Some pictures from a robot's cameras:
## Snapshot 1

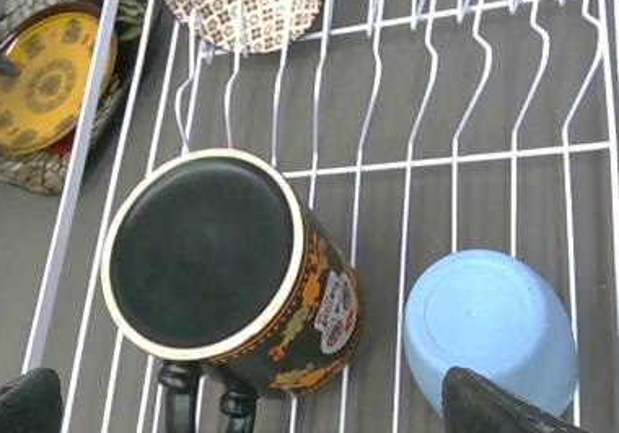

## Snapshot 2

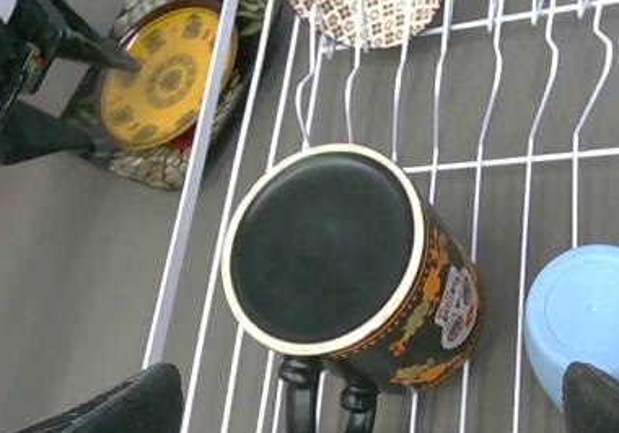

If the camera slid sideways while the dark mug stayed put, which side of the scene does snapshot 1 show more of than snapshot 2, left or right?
right

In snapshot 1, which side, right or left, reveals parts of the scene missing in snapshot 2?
right

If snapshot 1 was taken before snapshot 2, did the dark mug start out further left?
yes

